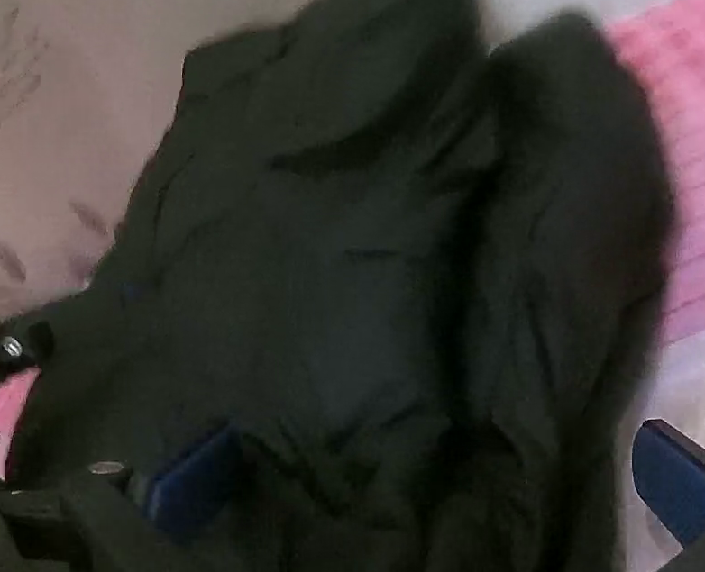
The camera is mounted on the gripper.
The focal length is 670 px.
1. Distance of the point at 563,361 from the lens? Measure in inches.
About 5.5 in.
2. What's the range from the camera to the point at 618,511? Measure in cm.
Estimated at 13.3 cm.
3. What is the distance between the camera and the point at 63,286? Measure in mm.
I'd say 819 mm.
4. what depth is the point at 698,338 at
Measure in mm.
Around 170 mm.
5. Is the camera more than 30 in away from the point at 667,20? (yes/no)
No
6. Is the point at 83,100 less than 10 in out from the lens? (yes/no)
No
